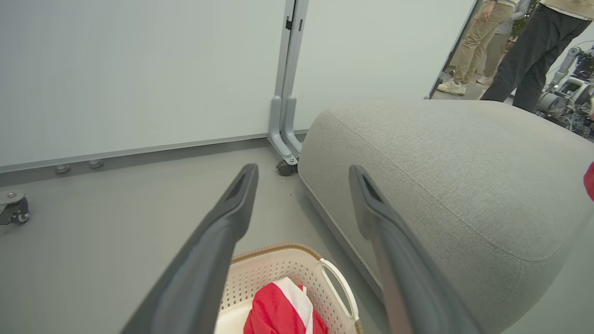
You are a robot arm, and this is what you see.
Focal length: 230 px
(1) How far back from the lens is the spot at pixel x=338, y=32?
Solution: 33.0 in.
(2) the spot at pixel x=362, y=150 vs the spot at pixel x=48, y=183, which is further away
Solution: The spot at pixel x=48, y=183.
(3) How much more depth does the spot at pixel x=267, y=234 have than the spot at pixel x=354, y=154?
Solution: 5.8 in.
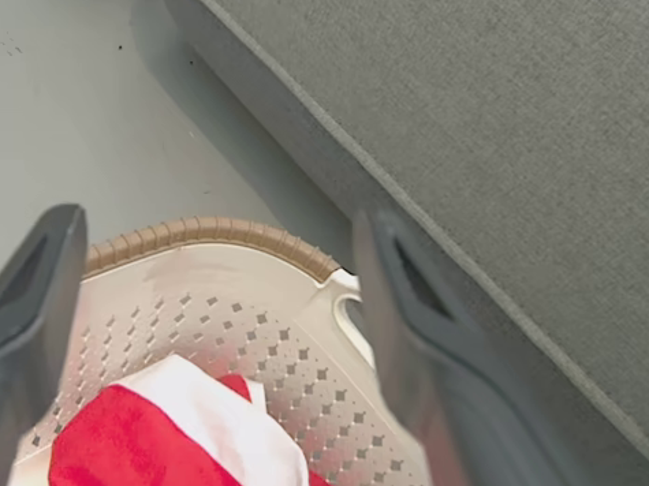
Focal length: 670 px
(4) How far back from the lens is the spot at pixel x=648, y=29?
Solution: 11.4 in.
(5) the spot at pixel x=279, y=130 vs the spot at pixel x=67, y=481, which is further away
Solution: The spot at pixel x=279, y=130.
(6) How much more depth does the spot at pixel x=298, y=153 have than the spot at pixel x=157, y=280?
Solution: 6.8 in.
